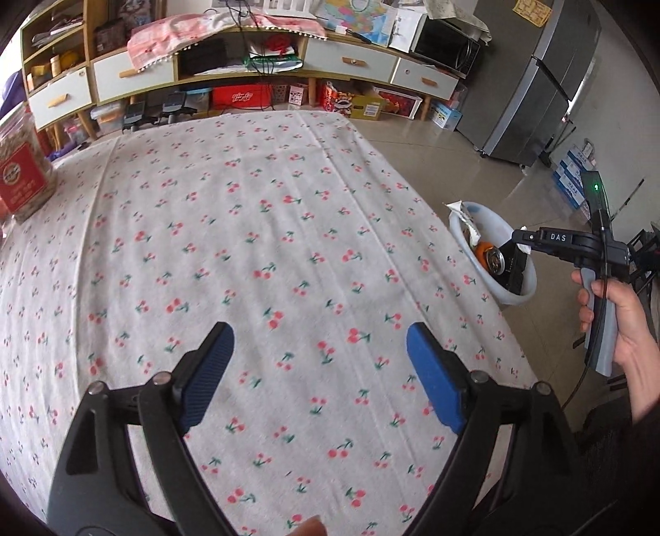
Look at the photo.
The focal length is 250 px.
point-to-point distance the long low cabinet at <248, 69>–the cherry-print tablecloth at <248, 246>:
99.4 cm
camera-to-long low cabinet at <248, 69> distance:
80.2 cm
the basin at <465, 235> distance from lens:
31.7 cm
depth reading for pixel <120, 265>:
17.9 cm
